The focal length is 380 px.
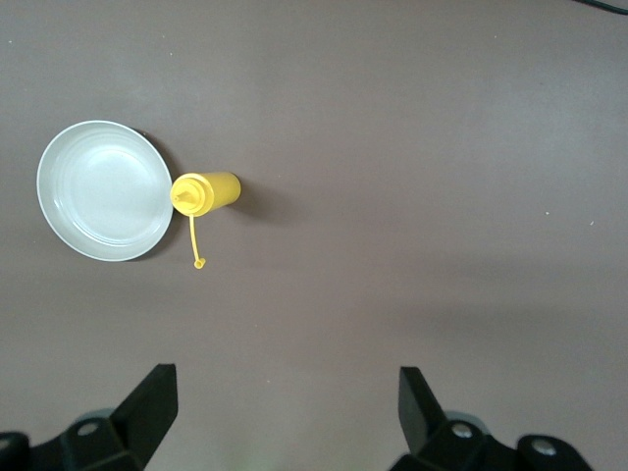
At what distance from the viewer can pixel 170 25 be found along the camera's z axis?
508 mm

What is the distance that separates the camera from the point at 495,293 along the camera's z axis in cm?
55.9

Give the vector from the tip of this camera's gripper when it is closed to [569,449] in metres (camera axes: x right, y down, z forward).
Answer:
(0.076, -0.005, -0.067)

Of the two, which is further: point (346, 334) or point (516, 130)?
point (346, 334)

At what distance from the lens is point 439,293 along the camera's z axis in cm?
56.3

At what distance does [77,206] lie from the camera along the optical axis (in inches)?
21.99

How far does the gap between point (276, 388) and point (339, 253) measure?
0.798 ft

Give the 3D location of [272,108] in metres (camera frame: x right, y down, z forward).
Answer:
(-0.061, -0.177, 0.523)

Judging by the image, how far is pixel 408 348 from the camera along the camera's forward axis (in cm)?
58.2

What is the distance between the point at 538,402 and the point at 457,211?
334 mm

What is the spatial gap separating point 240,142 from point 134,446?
0.465 m

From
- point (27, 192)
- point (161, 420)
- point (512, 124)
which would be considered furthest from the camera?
point (27, 192)

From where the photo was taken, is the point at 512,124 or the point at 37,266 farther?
the point at 37,266

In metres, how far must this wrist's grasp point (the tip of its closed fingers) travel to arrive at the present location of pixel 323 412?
0.500

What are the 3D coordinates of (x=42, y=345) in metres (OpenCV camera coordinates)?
(-0.445, 0.177, 0.611)

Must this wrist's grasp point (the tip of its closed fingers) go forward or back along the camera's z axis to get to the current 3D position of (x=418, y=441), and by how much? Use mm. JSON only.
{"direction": "back", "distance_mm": 45}

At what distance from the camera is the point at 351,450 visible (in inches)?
24.48

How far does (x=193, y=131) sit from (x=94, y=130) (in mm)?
137

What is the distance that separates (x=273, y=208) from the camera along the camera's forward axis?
548 millimetres

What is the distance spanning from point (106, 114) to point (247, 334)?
0.382 meters

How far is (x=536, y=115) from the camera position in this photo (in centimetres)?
50.9

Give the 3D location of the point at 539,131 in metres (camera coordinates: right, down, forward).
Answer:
(0.304, -0.143, 0.513)

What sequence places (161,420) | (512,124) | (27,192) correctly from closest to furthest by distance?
(161,420), (512,124), (27,192)

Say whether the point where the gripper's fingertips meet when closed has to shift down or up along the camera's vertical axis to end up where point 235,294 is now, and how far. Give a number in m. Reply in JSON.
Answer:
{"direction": "down", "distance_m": 0.028}

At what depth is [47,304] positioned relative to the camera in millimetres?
597

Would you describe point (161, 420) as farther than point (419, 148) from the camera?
No

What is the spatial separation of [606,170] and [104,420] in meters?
0.634
